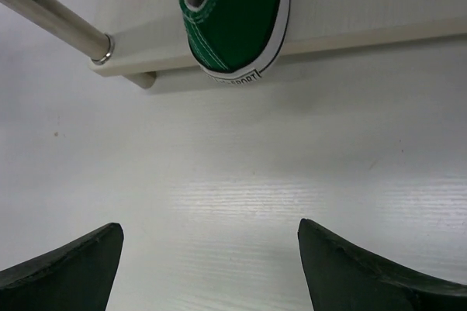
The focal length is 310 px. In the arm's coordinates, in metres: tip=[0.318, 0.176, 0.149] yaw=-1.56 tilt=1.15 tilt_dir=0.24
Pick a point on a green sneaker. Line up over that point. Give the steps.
Green sneaker: at (235, 35)
Spot straight below the gripper: (281, 239)
Error right in the image ≈ 0.012 m (as if seen from straight overhead; perspective puts the point's pixel left of the landing spot)
Error up in the image ≈ 0.109 m
Image right, in the arm's axes = (cos(yaw), sin(yaw)) = (cos(-1.56), sin(-1.56)) = (0.011, -1.000)
Image up, in the arm's axes = (-sin(yaw), cos(yaw)) = (1.000, 0.011)
Move = error right × image right + error up × image up = 0.012 × (0.011, -1.000) + 0.109 × (1.000, 0.011) = (0.109, -0.011) m
New position = tip + move = (0.318, 0.176) + (0.109, -0.011) = (0.427, 0.165) m
Length of the move = √(0.109² + (-0.011)²) = 0.110 m
Lined up before moving (within 0.02 m)? 0.110 ≥ 0.02, so no
